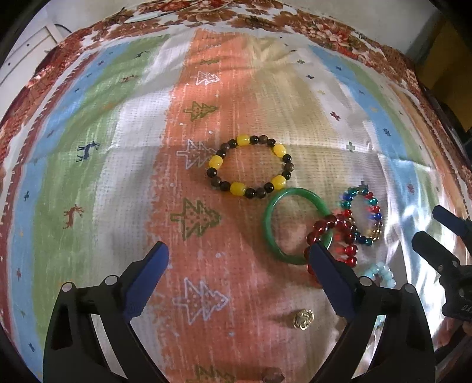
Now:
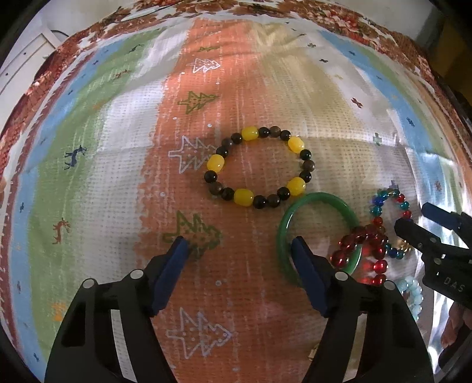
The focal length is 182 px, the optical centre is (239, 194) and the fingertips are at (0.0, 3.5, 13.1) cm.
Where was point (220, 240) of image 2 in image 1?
[219, 220]
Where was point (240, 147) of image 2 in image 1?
[235, 150]
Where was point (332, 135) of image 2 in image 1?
[309, 143]
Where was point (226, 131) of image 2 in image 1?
[224, 137]
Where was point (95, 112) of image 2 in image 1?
[108, 112]
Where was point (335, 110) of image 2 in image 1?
[315, 122]
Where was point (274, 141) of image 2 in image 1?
[262, 147]
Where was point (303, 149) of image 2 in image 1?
[285, 154]
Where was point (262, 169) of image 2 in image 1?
[252, 168]
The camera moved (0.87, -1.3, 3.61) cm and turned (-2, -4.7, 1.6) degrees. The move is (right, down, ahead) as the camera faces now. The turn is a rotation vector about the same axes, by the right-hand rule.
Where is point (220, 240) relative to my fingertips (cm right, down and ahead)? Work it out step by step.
Match in image 1: (219, 220)
Lens distortion: small
With the camera's turn undone = (219, 220) rotated by (2, 4.7, -1.6) degrees = (235, 214)
Disparity in y = 214 - 240 = -26 px
Pixels from centre = 214 - 194 = 20 px
Depth = (focal length * move down - pixels from centre * move ahead) / disparity = (182 * (-1.3) - 20 * 3.61) / (-26) = (-236.6 - 72.2) / (-26) = -308.8 / (-26) = 11.9 cm
Right of the camera = (x - centre x) * depth / focal length = (220 - 239) * 11.9 / 182 = -1.2 cm
Down from the camera = (y - centre y) * depth / focal length = (240 - 194) * 11.9 / 182 = 3.0 cm
Offset = (right, down, depth) - fingertips = (-1.2, 3.0, 11.9) - (0.0, 3.5, 13.1) = (-1.2, -0.5, -1.2) cm
Is that point where the fingertips would close? yes
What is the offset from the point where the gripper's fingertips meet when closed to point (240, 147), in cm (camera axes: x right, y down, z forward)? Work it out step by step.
Match in image 1: (235, 150)
Lens distortion: small
With the camera's turn undone = (235, 150) rotated by (2, 4.7, -1.6) degrees = (249, 143)
Disparity in x = 249 - 240 = 9 px, too small to triangulate
Depth ~ 14.5 cm
Right of the camera ~ 0.1 cm
Down from the camera ~ -3.9 cm
Offset = (right, down, depth) - fingertips = (0.1, -3.9, 14.5) - (0.0, 3.5, 13.1) = (0.1, -7.4, 1.4) cm
Is that point where the fingertips would close? no
